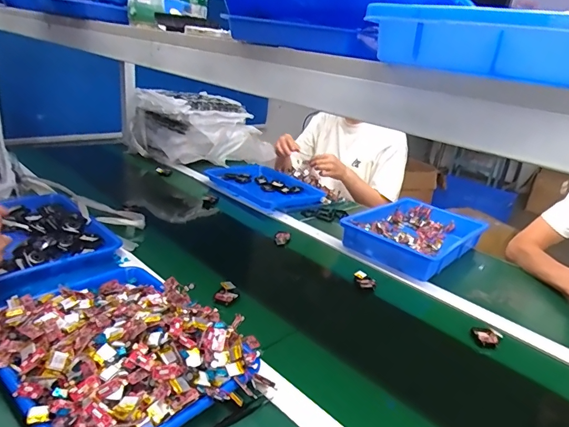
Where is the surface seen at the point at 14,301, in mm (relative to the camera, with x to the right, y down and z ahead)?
(-368, 120, 571)

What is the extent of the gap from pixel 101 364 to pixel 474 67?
0.47 metres

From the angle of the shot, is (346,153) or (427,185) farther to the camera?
(427,185)

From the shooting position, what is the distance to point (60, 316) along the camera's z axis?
1.754 ft

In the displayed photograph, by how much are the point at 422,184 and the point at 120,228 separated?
6.767ft

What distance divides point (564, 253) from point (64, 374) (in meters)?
1.45

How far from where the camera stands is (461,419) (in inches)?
42.99

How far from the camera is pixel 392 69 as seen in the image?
371 mm

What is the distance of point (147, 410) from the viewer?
44.5 centimetres

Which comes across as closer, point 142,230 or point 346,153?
point 142,230

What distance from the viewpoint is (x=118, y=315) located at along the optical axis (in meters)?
0.54

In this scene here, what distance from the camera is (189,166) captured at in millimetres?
1402

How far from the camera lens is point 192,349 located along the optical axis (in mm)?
507

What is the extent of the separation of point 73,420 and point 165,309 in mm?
171

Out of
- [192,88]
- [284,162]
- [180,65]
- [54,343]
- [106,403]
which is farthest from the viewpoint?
[192,88]

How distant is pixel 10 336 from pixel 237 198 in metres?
0.73

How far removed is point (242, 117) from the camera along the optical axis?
146.0 cm

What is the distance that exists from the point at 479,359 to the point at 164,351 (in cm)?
95.1

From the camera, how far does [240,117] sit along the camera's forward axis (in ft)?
4.75

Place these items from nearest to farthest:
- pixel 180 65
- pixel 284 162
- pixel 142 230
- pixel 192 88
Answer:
pixel 180 65
pixel 142 230
pixel 284 162
pixel 192 88

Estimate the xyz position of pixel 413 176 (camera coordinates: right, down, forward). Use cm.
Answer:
(79.4, -22.9, 253.6)

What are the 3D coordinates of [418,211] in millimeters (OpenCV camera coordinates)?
(371, -6, 1139)
